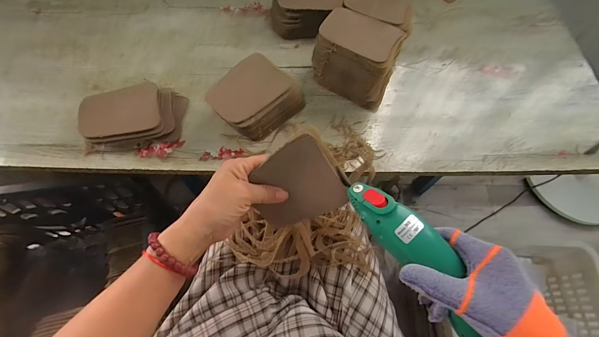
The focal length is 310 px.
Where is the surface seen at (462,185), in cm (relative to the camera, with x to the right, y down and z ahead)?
(56.6, 5.8, 106.0)

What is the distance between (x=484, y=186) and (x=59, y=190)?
1.196 meters

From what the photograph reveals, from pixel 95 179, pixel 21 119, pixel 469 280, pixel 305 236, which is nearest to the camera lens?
pixel 469 280

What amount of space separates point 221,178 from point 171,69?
13.75 inches

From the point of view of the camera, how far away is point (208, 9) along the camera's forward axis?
0.642 m

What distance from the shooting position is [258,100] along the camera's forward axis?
0.457 m

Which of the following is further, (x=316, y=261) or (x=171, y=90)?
(x=171, y=90)

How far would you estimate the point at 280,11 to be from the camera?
0.582 metres

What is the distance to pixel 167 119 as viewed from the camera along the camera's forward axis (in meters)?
0.484

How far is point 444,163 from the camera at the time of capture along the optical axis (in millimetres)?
494

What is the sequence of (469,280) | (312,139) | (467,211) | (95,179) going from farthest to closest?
(467,211), (95,179), (312,139), (469,280)

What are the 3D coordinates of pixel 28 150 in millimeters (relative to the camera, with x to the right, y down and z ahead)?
(-411, -27, 466)

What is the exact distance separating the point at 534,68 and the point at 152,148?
0.726m

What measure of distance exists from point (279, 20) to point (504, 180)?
0.947 metres

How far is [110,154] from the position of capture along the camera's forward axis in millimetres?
471

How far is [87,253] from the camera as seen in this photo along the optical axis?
74.3cm

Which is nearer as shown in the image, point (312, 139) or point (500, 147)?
point (312, 139)

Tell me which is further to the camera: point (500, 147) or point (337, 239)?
point (500, 147)

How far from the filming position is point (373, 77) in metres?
0.469

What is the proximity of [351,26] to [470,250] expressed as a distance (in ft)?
1.212

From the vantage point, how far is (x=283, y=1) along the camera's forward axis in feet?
1.909

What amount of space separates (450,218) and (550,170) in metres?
0.537

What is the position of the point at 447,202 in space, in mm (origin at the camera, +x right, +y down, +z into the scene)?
(495, 114, 1025)
